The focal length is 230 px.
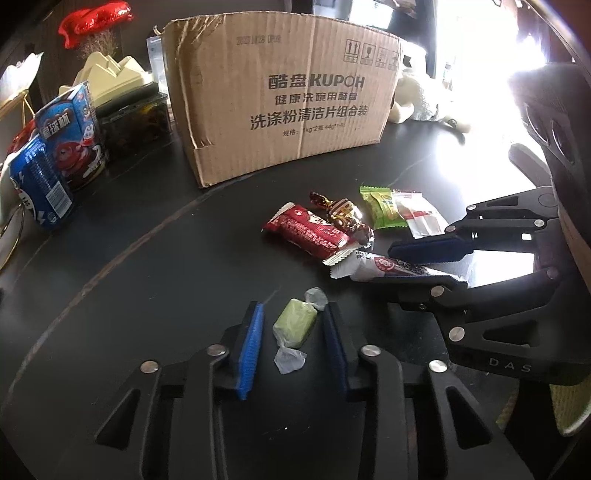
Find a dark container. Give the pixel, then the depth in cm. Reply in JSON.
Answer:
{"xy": [136, 124], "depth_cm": 22.1}

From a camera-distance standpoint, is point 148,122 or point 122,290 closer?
point 122,290

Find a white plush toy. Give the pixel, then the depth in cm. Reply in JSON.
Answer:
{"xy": [417, 98], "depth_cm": 32.0}

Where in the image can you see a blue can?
(38,185)

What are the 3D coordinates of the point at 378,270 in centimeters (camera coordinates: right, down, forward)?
(5.2, 1.1, 13.1)

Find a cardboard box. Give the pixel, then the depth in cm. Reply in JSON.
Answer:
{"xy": [281, 107], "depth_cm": 16.5}

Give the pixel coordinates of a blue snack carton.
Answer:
[72,133]

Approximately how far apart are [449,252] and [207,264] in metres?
0.158

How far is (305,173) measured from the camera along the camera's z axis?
0.211 metres

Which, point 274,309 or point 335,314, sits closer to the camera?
point 335,314

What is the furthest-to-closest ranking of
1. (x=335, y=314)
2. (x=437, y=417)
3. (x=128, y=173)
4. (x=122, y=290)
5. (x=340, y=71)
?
(x=128, y=173)
(x=340, y=71)
(x=122, y=290)
(x=335, y=314)
(x=437, y=417)

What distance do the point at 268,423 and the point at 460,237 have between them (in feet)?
0.489

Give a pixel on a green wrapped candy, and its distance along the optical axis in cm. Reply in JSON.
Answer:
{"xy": [296, 327], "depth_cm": 11.8}

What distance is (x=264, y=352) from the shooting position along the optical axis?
4.53 inches

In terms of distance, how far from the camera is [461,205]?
0.207 meters

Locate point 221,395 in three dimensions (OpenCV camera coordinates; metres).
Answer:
(-0.024, 0.049, 0.063)

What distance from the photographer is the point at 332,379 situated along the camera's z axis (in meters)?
0.108

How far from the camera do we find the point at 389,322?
12.8 centimetres

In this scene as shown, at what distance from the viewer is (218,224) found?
0.168 m

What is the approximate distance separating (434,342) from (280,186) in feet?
0.578

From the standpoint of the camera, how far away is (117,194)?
0.625 feet

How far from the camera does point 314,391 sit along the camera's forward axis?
0.339 feet

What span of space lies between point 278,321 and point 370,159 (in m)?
0.211
